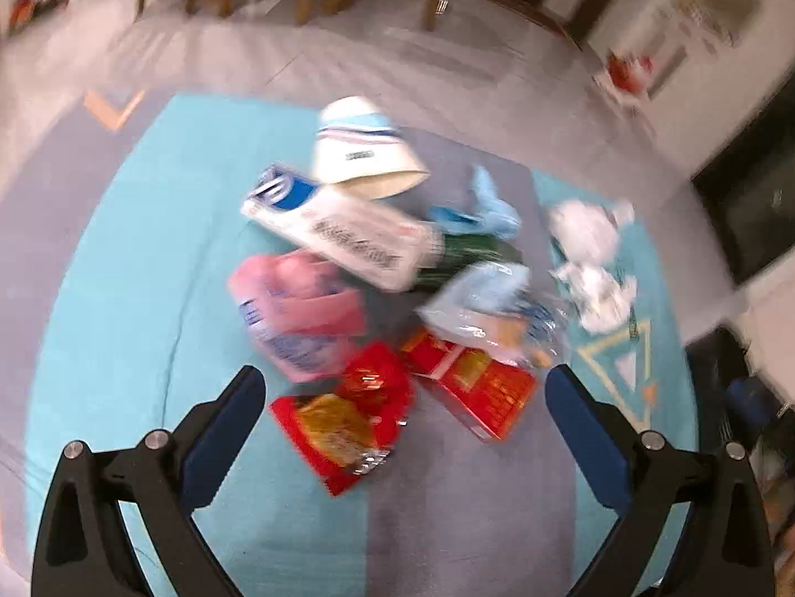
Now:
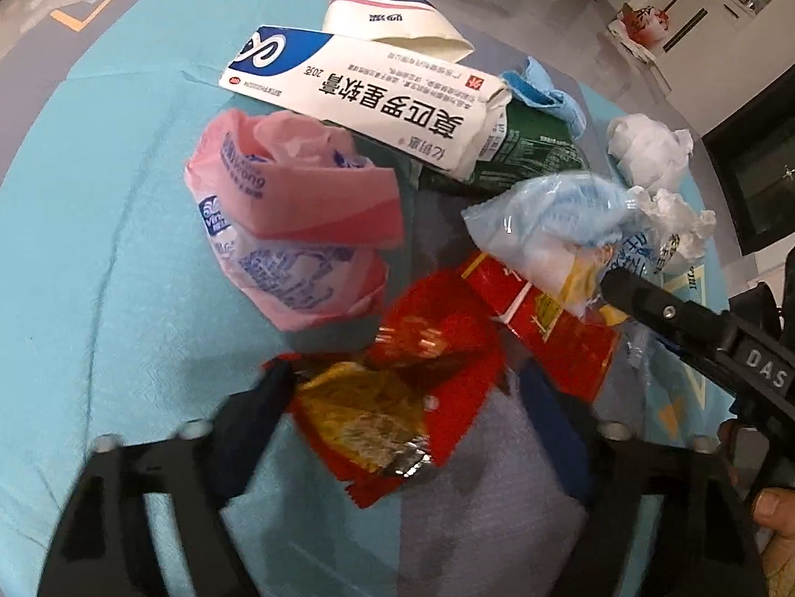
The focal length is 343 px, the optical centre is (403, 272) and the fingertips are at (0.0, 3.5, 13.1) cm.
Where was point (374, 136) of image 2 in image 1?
[347, 266]
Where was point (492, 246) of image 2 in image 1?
[431, 326]
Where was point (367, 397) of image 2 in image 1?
[337, 420]
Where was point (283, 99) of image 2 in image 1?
[288, 233]
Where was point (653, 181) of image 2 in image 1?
[584, 257]
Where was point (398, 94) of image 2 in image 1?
[362, 238]
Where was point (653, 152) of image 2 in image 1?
[584, 235]
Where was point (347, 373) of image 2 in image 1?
[326, 402]
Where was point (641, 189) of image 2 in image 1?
[574, 266]
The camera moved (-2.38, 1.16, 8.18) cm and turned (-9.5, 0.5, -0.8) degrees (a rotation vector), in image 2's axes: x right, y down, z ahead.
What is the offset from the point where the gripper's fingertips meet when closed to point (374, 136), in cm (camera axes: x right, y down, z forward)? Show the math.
In image 1: (347, 266)
Lens distortion: too large to triangulate
Estimated depth ~ 12.2 cm
Right of the camera ~ -1.1 cm
Down from the camera ~ -5.1 cm
From the fingertips = (right, down, depth) - fingertips = (-1.1, -5.1, 12.2) - (0.0, 3.5, 13.1) = (-1.1, -8.6, -0.9) cm
Would closing now pinch that exact spot? no
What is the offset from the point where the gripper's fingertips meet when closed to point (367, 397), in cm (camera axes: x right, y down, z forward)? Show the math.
In image 1: (337, 420)
Lens distortion: too large to triangulate
Estimated depth ~ 11.5 cm
Right of the camera ~ -1.3 cm
Down from the camera ~ 4.4 cm
From the fingertips = (right, down, depth) - fingertips = (-1.3, 4.4, 11.5) - (0.0, 3.5, 13.1) = (-1.3, 0.9, -1.6) cm
Would closing now pinch that exact spot? yes
